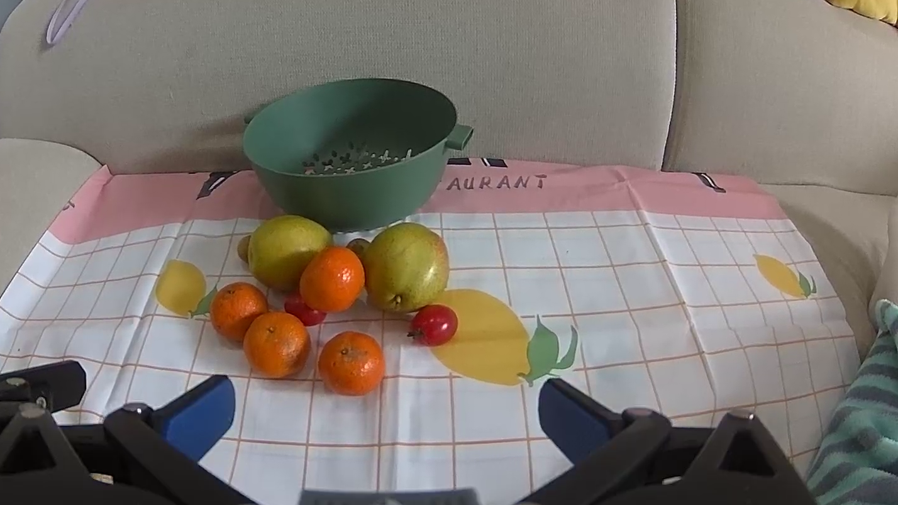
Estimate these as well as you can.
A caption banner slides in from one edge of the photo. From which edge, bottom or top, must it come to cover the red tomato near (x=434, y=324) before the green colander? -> bottom
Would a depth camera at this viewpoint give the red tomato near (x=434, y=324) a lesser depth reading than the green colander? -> yes
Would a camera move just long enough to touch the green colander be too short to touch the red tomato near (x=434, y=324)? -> no
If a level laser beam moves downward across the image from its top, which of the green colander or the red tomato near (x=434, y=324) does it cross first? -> the green colander
